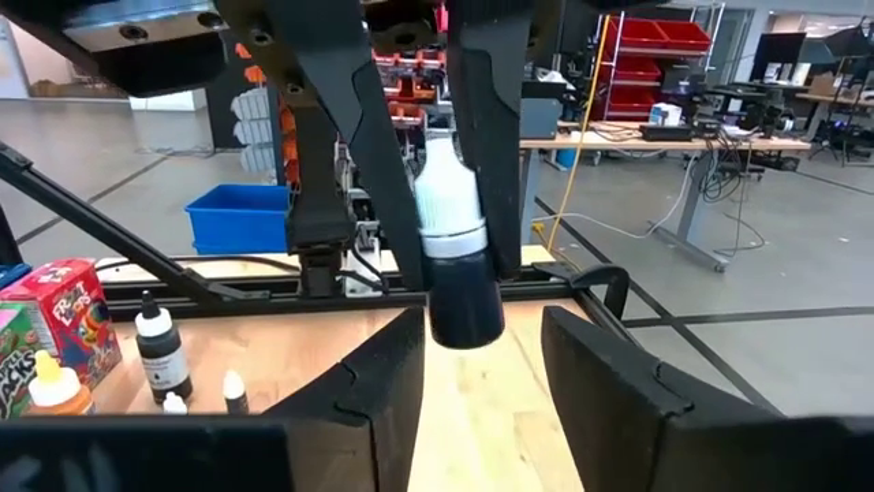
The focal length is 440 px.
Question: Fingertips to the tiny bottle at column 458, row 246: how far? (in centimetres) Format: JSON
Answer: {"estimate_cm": 2.2}

